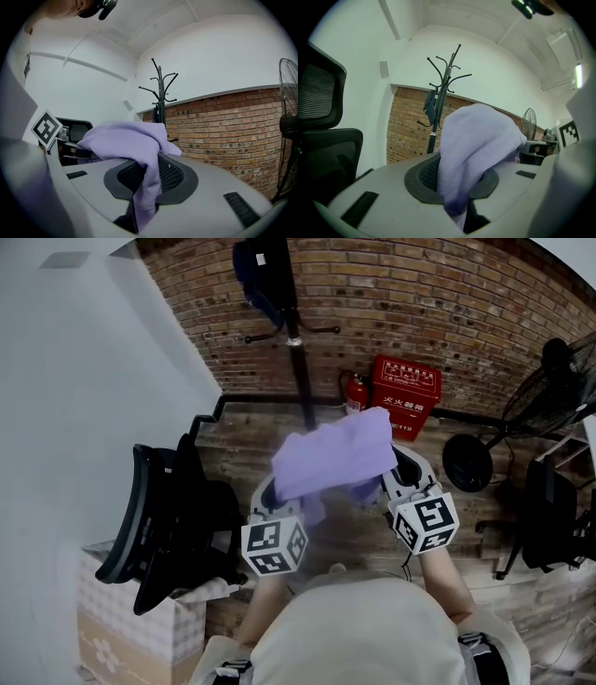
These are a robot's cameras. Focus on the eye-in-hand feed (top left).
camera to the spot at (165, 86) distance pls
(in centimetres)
approximately 90.1cm

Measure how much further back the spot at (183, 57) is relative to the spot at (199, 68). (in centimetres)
approximately 13.7cm

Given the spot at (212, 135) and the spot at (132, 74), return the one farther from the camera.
the spot at (132, 74)

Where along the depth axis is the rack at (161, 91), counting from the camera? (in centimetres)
approximately 57.1cm

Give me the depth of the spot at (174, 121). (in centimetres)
approximately 91.8cm

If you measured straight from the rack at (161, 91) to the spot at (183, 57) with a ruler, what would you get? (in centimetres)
approximately 71.8cm

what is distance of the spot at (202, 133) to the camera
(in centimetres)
approximately 66.4cm

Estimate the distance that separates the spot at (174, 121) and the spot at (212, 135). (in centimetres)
approximately 48.6cm

